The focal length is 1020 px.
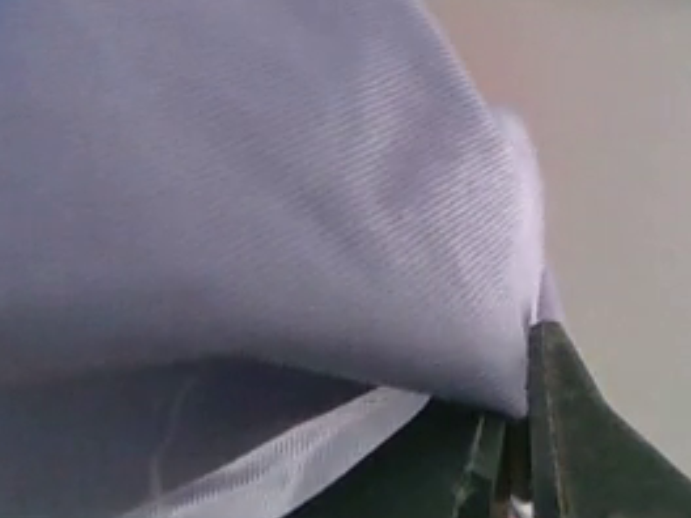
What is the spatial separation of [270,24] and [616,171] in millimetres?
826

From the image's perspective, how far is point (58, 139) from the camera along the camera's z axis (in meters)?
0.12

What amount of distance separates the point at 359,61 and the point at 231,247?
0.03 m

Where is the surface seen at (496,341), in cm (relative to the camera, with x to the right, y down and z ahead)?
(1.6, 0.9, 11.0)

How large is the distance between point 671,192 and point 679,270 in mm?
72

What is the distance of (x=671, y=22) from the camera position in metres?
0.90

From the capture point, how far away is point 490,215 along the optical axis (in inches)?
4.67

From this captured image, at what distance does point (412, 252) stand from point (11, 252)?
0.04 m

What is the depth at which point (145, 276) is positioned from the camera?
11.5cm

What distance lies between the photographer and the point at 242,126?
12.2 cm

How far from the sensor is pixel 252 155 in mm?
119

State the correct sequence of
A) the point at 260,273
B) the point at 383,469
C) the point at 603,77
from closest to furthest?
the point at 383,469 → the point at 260,273 → the point at 603,77

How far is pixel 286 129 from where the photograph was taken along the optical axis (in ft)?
0.40

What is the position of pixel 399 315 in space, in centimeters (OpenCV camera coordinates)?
(0.6, 0.6, 10.9)

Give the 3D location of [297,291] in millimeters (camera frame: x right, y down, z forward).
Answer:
(-5, 3, 112)

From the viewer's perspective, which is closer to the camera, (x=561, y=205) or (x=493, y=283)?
(x=493, y=283)

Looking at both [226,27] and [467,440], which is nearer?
[467,440]

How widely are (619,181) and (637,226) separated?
0.147 feet

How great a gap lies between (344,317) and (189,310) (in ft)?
0.05

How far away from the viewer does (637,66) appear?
2.982 ft

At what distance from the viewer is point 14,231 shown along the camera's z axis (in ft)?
0.39

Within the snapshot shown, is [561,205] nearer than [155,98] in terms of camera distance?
No

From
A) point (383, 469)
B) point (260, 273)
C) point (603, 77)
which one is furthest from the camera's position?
point (603, 77)
